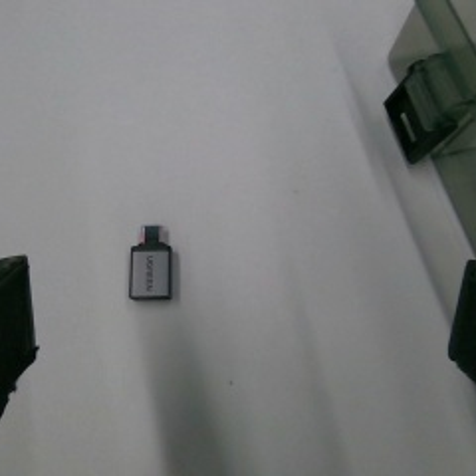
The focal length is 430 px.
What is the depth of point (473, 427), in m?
0.14
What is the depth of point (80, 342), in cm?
14.8
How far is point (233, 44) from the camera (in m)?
0.18
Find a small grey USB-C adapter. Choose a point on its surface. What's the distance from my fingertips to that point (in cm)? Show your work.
Where the fingertips would meet: at (231, 270), depth ≈ 11.2 cm
Small grey USB-C adapter: at (149, 274), depth ≈ 14.9 cm
Forward = object depth - fingertip depth = 14.9 - 11.2 = 3.7 cm
Right of the fingertips ≈ -2.5 cm
Down from the fingertips ≈ 0.4 cm
Distance = √(forward² + right² + down²) = √(3.7² + (-2.5)² + 0.4²) = 4.5 cm
